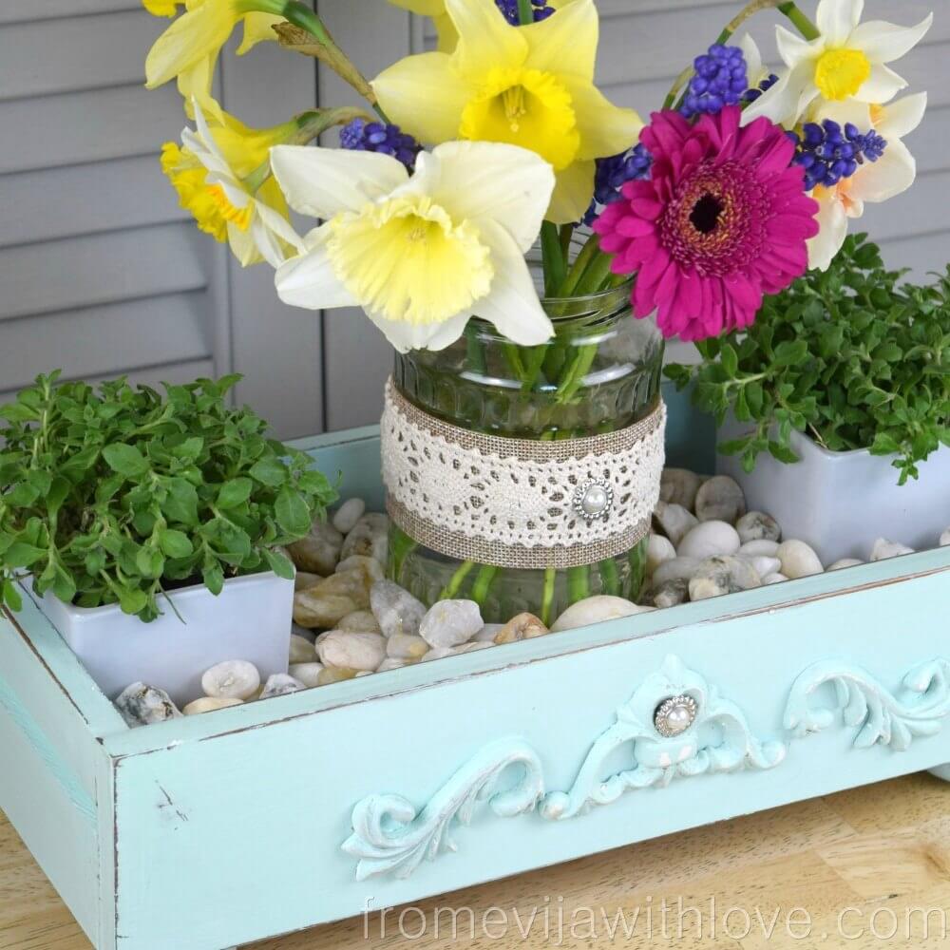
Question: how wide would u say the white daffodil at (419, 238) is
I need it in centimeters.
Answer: 7.7 centimeters

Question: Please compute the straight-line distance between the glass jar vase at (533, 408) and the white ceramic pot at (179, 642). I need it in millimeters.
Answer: 150 millimeters

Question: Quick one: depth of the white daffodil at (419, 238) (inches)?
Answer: 31.0 inches

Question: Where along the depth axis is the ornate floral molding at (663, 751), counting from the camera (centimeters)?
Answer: 85.9 centimeters

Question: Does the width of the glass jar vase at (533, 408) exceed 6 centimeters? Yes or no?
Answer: yes

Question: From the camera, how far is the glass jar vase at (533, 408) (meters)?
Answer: 0.874 meters

